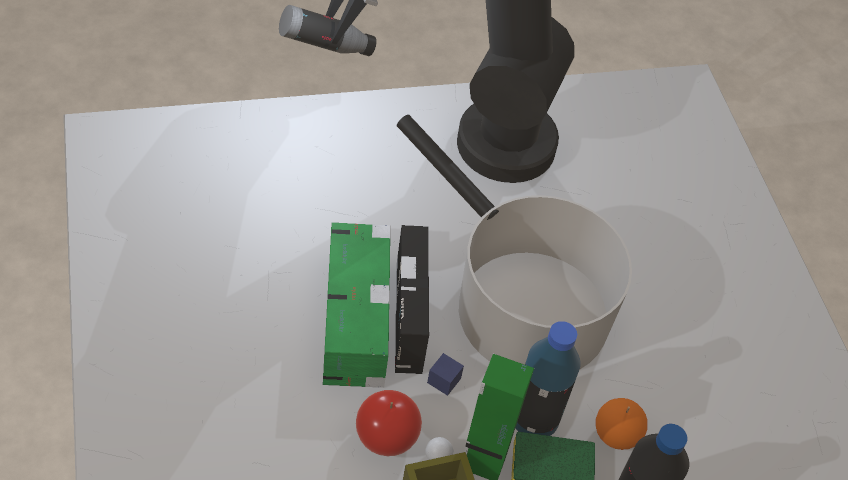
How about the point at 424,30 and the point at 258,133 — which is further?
the point at 424,30

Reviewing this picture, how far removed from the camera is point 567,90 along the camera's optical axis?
1786 mm

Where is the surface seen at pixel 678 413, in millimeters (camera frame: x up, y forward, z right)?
(-211, 1459, 310)

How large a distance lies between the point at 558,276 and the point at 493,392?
0.359 m

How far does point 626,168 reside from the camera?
1.700 m

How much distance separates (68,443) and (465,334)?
42.44 inches

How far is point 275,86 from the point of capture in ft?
9.452

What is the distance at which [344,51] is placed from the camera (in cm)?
168.0

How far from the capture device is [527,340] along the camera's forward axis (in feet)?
4.616

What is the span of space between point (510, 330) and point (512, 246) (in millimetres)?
190

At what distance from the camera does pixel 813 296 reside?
1590 mm

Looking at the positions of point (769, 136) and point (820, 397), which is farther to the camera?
point (769, 136)

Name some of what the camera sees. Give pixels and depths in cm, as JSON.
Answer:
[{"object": "box", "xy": [496, 415], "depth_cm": 127.0}]

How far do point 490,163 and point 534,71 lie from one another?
169 mm

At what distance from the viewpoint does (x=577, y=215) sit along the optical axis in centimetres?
151.0

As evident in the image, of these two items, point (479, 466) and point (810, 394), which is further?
point (810, 394)

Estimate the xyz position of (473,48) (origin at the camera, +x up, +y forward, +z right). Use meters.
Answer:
(0.484, 3.030, 0.125)

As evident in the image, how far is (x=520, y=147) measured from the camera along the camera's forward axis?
64.80 inches
